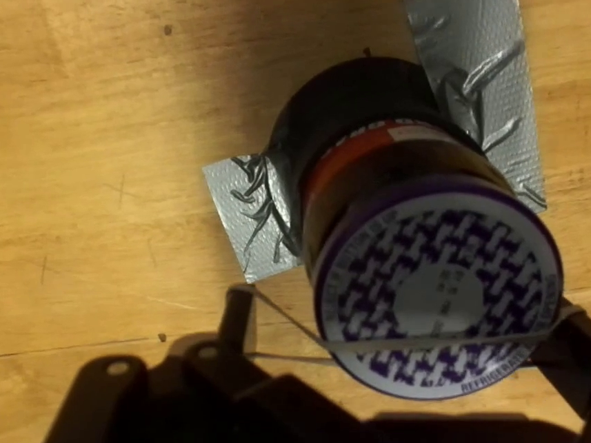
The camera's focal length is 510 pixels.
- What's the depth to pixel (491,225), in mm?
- 123 mm
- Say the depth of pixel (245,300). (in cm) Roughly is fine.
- 14 cm
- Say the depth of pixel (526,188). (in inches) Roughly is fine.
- 10 in
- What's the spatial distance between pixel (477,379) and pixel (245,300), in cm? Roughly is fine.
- 7 cm
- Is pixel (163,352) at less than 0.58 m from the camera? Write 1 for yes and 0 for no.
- 1
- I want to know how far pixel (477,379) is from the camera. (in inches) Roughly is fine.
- 6 in
